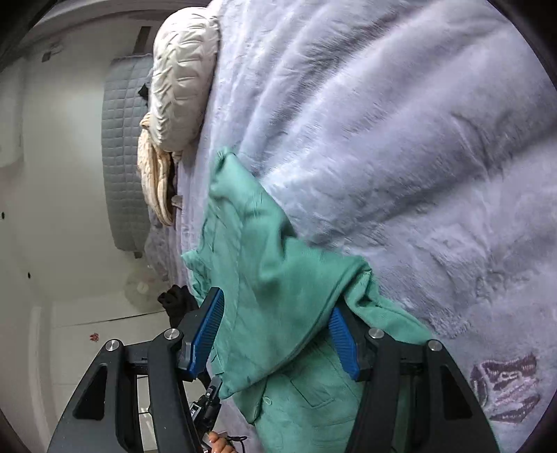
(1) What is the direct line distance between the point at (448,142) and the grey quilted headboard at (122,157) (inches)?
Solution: 64.4
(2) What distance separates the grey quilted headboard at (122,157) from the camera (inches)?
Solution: 45.0
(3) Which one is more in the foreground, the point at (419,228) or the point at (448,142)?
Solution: point at (448,142)
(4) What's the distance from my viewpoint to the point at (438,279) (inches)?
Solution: 2.9
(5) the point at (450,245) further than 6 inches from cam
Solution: no
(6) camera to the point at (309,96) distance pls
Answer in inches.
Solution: 4.9
